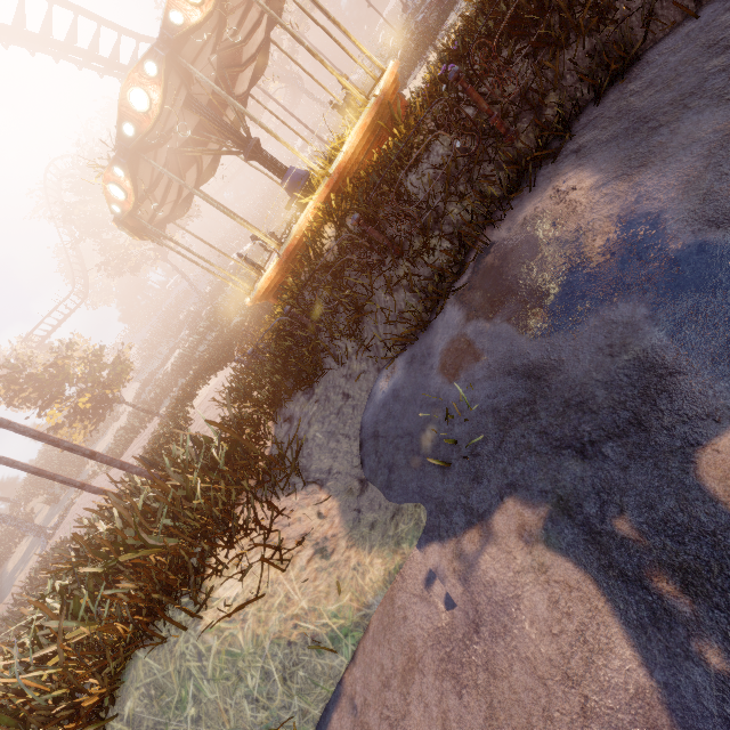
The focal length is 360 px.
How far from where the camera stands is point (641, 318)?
242 centimetres

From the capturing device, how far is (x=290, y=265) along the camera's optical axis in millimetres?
8922

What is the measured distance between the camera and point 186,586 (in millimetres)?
3879

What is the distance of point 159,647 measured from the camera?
3.59 metres

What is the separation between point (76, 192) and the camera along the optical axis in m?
31.3

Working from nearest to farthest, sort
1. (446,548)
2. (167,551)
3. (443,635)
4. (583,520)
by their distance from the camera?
(583,520)
(443,635)
(446,548)
(167,551)

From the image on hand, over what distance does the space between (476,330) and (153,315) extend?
67507 millimetres

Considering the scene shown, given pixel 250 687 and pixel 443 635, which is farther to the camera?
pixel 250 687

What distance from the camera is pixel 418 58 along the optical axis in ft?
57.6

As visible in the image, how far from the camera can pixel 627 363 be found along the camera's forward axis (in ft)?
7.70

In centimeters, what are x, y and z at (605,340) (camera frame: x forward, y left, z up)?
(256, -169, 17)

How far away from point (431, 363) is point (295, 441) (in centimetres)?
246

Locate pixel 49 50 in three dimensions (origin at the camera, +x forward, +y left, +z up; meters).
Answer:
(14.79, 12.78, 12.73)

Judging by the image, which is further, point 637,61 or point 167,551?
point 167,551

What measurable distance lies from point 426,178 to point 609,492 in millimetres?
4800

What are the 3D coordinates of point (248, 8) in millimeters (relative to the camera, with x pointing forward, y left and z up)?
(8422, 2698, 8224)

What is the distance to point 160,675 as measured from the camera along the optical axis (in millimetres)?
3438

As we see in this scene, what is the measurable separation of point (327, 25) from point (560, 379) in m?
94.9

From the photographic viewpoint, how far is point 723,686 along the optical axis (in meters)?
1.41

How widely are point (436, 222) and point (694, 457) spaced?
423 cm

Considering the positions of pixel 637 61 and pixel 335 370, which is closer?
pixel 637 61

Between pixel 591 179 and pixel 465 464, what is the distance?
299 cm

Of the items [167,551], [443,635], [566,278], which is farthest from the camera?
[167,551]
